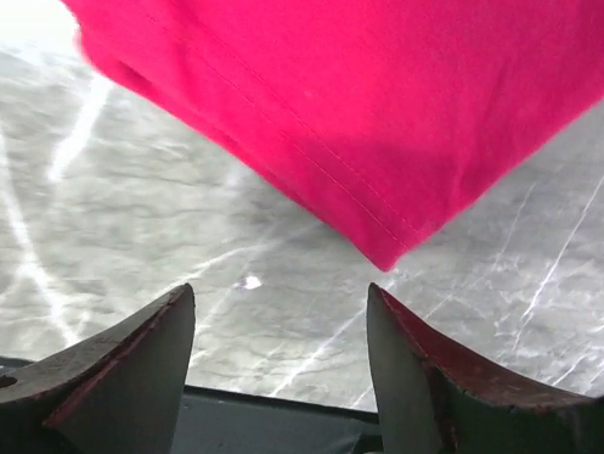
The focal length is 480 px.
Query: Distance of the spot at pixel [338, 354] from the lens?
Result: I'd estimate 8.5in.
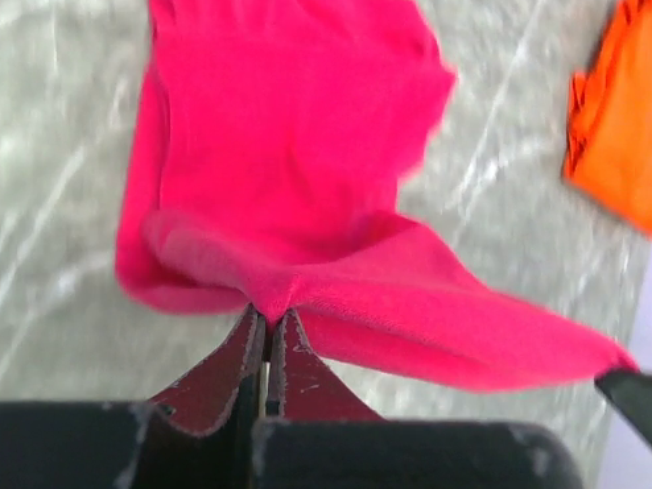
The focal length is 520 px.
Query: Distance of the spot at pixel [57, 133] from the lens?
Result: I'd estimate 10.7in.
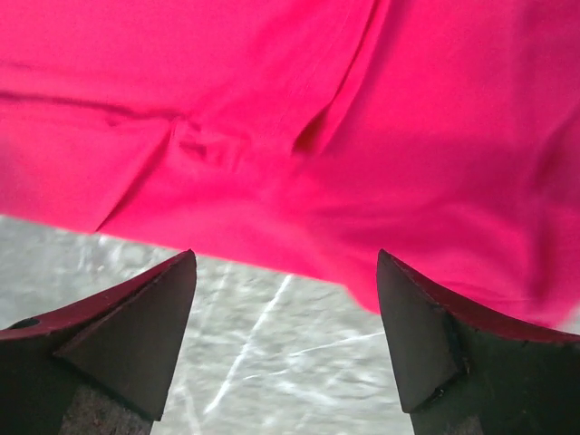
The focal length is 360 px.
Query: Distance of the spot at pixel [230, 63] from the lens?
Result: I'd estimate 7.5in.
